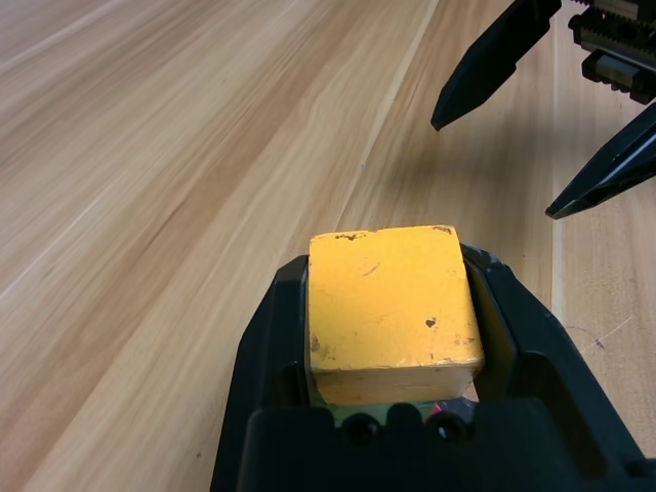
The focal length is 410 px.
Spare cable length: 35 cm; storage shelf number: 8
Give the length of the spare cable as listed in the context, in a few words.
35 cm

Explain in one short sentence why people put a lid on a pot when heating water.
A lid traps heat and steam, so the water heats up faster.

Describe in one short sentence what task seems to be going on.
A gripper seems to be picking up or moving a small block, with another gripper nearby.

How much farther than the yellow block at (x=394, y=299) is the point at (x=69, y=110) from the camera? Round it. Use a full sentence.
From the camera, the point at (x=69, y=110) is more distant than the yellow block at (x=394, y=299) by 0.22 meters.

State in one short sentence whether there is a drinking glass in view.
No, there is no drinking glass in view.

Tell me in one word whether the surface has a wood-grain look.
Yes

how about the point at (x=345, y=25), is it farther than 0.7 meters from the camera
No.

